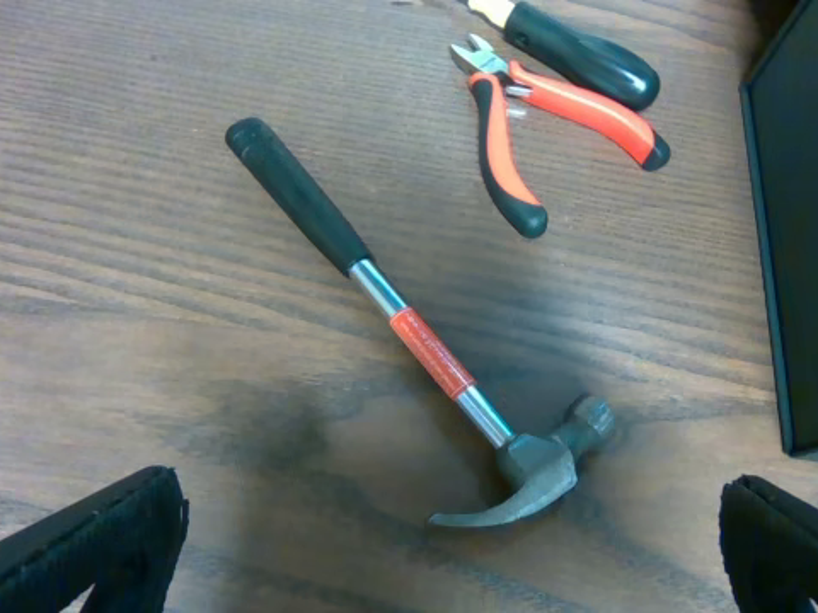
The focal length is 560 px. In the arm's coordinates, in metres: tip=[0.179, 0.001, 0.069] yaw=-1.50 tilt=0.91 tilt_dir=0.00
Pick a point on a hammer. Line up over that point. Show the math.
Hammer: pixel (537, 458)
Spot straight below the gripper: (428, 534)
Offset right in the picture: about 0.032 m
Offset up in the picture: about 0.021 m
Picture right, in the arm's axes = (cos(yaw), sin(yaw)) = (cos(-1.50), sin(-1.50)) = (0.071, -0.997)
Picture up, in the arm's axes = (-sin(yaw), cos(yaw)) = (0.997, 0.071)
Move = offset right * picture right + offset up * picture up = 0.032 * (0.071, -0.997) + 0.021 * (0.997, 0.071) = (0.023, -0.030) m
Goal = tip + move = (0.179, 0.001) + (0.023, -0.030) = (0.202, -0.029) m
Length of the move = sqrt(0.023^2 + (-0.030)^2) = 0.038 m
Already lined up (within 0.02 m)? 0.038 >= 0.02, so no
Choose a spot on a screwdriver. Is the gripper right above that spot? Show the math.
Screwdriver: pixel (600, 67)
Spot straight below the gripper: (428, 534)
Offset right in the picture: about 0.070 m
Offset up in the picture: about 0.190 m
Picture right, in the arm's axes = (cos(yaw), sin(yaw)) = (cos(-1.50), sin(-1.50)) = (0.071, -0.997)
Picture up, in the arm's axes = (-sin(yaw), cos(yaw)) = (0.997, 0.071)
Move = offset right * picture right + offset up * picture up = 0.070 * (0.071, -0.997) + 0.190 * (0.997, 0.071) = (0.194, -0.056) m
Goal = tip + move = (0.179, 0.001) + (0.194, -0.056) = (0.373, -0.055) m
Length of the move = sqrt(0.194^2 + (-0.056)^2) = 0.202 m
Lined up (within 0.02 m)? 0.202 >= 0.02, so no
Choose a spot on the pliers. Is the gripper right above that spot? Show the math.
Pliers: pixel (503, 77)
Spot straight below the gripper: (428, 534)
Offset right in the picture: about 0.027 m
Offset up in the picture: about 0.186 m
Picture right, in the arm's axes = (cos(yaw), sin(yaw)) = (cos(-1.50), sin(-1.50)) = (0.071, -0.997)
Picture up, in the arm's axes = (-sin(yaw), cos(yaw)) = (0.997, 0.071)
Move = offset right * picture right + offset up * picture up = 0.027 * (0.071, -0.997) + 0.186 * (0.997, 0.071) = (0.187, -0.014) m
Goal = tip + move = (0.179, 0.001) + (0.187, -0.014) = (0.366, -0.013) m
Length of the move = sqrt(0.187^2 + (-0.014)^2) = 0.188 m
Lined up (within 0.02 m)? 0.188 >= 0.02, so no
